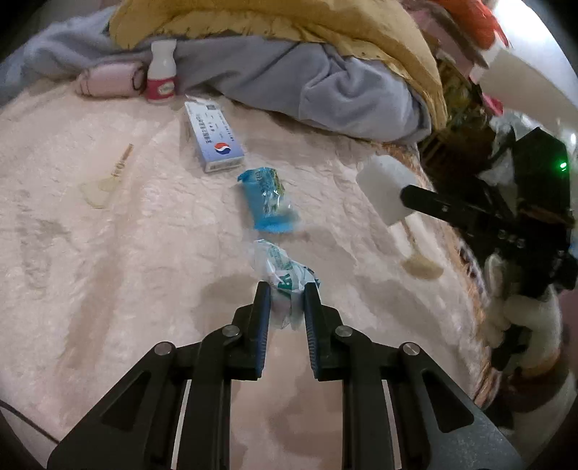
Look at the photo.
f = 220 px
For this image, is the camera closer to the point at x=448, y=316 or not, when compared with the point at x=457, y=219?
no
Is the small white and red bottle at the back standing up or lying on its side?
Standing upright
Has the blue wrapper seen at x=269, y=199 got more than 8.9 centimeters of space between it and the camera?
yes
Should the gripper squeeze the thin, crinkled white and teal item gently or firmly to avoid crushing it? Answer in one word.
Gently
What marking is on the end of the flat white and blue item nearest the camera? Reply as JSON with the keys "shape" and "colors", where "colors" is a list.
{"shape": "round logo", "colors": ["red", "white", "blue"]}
